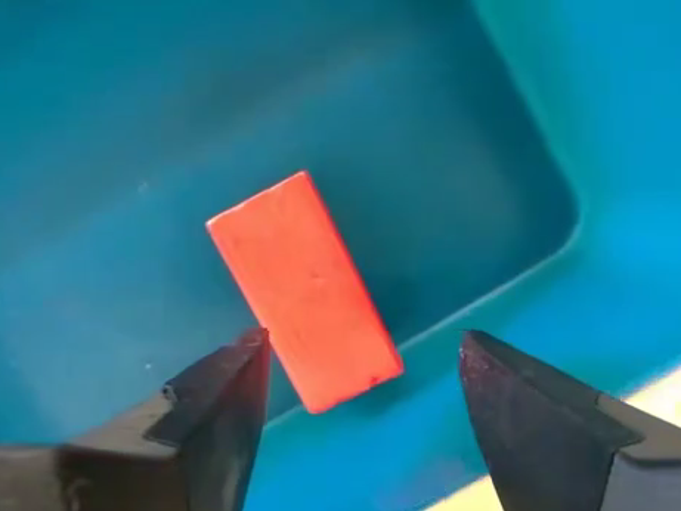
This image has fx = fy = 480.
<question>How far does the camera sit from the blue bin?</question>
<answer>~15.4 cm</answer>
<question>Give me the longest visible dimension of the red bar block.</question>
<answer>~6.0 cm</answer>
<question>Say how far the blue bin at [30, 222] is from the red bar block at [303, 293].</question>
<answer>~9.7 cm</answer>
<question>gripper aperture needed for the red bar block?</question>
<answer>~2.9 cm</answer>
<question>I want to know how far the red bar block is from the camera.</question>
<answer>~12.6 cm</answer>
